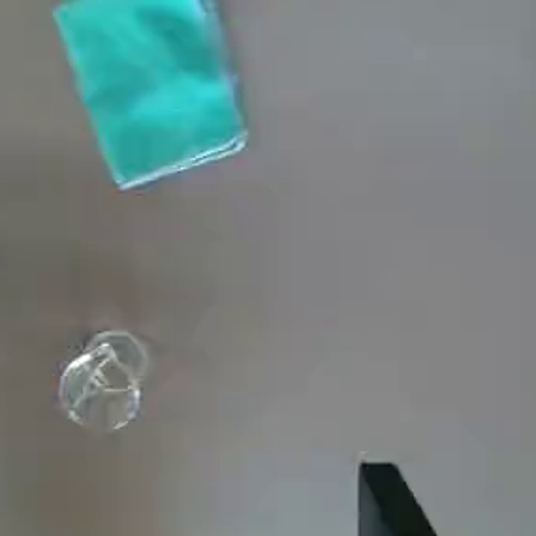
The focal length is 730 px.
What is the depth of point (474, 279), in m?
0.566
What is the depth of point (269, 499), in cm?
61.1
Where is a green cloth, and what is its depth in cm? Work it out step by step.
Pixel: (143, 40)
Edges: (80, 96), (225, 48)
Size in the image = √((225 − 80)² + (96 − 48)²) = 153 px
Real size ≈ 11.5 cm
Depth = focal length × real size ÷ size in the image = 730 × 11.5 ÷ 153 = 54.9 cm
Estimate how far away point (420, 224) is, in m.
0.563
